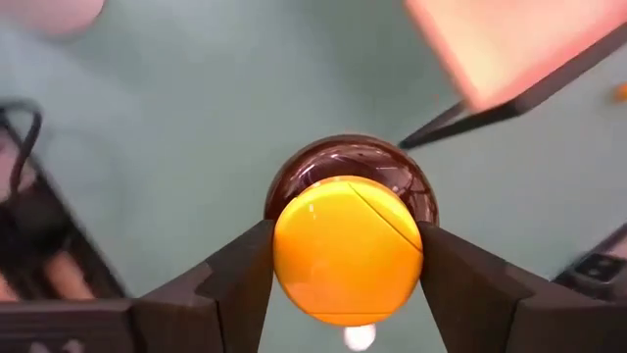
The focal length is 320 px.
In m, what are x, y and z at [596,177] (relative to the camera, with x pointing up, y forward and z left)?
(0.002, 0.385, -0.343)

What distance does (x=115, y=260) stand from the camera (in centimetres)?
29.8

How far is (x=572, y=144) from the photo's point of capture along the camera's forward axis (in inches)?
15.02

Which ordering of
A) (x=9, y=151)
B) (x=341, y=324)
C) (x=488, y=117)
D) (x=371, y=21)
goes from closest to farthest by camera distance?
(x=341, y=324) < (x=488, y=117) < (x=9, y=151) < (x=371, y=21)

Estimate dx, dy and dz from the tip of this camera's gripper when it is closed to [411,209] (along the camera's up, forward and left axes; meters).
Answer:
(0.009, 0.001, -0.023)

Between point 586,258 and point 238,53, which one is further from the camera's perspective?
point 586,258

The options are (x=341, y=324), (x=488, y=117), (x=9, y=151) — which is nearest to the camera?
(x=341, y=324)

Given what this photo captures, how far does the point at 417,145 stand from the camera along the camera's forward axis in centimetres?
34.4

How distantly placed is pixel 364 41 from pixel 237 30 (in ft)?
0.447

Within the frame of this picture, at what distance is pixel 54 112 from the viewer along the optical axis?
292mm

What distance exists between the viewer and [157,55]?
31.0 cm

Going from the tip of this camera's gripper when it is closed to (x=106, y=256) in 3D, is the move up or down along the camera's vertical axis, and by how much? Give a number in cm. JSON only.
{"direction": "down", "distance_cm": 5.4}

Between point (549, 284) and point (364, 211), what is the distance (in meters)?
0.043

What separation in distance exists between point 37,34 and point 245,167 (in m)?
0.226

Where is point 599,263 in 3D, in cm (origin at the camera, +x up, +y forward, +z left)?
(-9.6, 36.1, -32.5)

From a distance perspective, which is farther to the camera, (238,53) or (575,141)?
(575,141)

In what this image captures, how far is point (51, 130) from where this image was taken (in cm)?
29.2

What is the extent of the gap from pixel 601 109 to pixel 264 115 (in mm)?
410

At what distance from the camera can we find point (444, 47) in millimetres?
203

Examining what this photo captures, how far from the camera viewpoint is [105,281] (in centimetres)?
29.4

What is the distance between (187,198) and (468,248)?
0.921 feet

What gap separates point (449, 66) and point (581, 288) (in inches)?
12.30

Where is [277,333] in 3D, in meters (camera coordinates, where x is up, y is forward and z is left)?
(-0.157, 0.320, 0.039)

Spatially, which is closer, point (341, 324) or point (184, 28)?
point (341, 324)

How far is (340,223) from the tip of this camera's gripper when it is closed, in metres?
0.024

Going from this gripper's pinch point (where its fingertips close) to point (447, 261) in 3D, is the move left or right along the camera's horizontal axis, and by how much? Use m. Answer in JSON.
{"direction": "right", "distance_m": 0.024}

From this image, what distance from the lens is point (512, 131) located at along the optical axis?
37.1 centimetres
